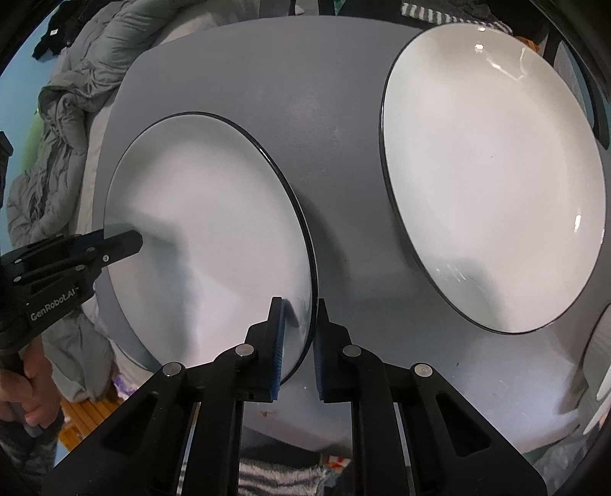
So how far away from us is the surface at (x=399, y=317) in this picture? No need to be exact.

roughly 13 cm

I'm trying to figure out if the surface at (x=149, y=389) or the surface at (x=183, y=213) is closer to the camera. Which?

the surface at (x=149, y=389)

Of the two, the surface at (x=440, y=208) and the surface at (x=104, y=317), which is closest to the camera?

the surface at (x=440, y=208)

how far is the surface at (x=104, y=317) from the surface at (x=183, y=213) in real life
No need to be exact.

roughly 23 cm

which one closer to camera, the surface at (x=358, y=297) or the surface at (x=369, y=356)?

the surface at (x=369, y=356)

Find the real distance, not the image one, between the surface at (x=399, y=317) and the surface at (x=149, y=389). No need to be exact.

roughly 13 cm

How far would I have to move to get from the surface at (x=358, y=297) to the surface at (x=369, y=356) in a straight line? No need to be exact.

roughly 6 cm

